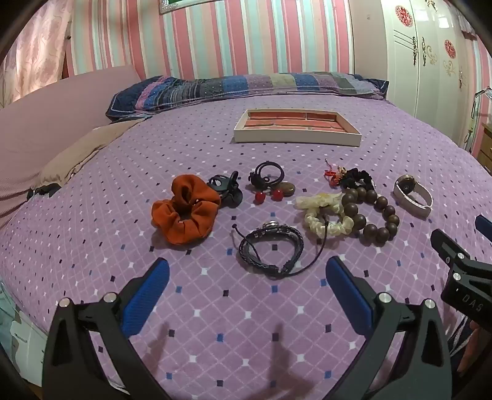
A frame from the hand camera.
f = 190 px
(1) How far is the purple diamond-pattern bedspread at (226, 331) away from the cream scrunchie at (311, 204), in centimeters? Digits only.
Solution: 17.6
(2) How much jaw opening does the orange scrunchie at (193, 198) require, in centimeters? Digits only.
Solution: 8.5
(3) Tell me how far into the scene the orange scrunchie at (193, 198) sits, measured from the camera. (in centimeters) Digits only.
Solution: 23.3
